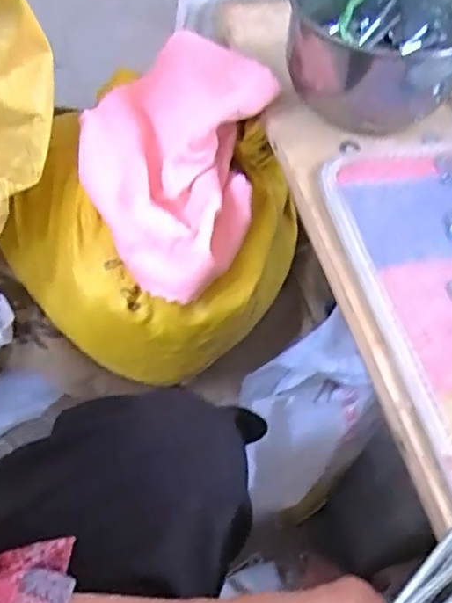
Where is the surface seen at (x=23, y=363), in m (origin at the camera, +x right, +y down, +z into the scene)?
(-0.219, 0.067, 0.648)

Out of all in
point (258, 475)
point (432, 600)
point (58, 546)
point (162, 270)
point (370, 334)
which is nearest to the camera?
point (432, 600)

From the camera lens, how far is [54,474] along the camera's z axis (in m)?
0.367

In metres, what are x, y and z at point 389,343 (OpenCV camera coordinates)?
(0.110, 0.028, 0.400)

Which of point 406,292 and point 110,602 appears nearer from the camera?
point 110,602

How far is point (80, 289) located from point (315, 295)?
241 mm

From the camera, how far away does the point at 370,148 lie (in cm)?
52.1

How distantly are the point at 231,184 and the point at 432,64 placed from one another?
20.0 cm

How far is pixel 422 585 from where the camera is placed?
29.5 cm

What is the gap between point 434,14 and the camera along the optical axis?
1.830 ft

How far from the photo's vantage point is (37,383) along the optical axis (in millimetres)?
782

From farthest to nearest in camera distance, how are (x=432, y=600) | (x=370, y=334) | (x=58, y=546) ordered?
1. (x=370, y=334)
2. (x=58, y=546)
3. (x=432, y=600)

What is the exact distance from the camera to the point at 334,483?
0.746 metres

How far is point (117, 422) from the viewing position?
0.380 metres

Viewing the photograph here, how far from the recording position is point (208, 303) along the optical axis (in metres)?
0.521

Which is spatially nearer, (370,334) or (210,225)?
(370,334)

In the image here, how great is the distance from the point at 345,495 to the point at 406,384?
0.414 meters

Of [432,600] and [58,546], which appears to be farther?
[58,546]

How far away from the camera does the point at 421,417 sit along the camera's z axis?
1.201 feet

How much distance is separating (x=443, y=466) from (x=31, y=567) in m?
0.234

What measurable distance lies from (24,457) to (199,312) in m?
0.194

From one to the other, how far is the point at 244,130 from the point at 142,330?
0.229 metres

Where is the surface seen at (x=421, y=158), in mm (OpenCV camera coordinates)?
(172, -126, 516)
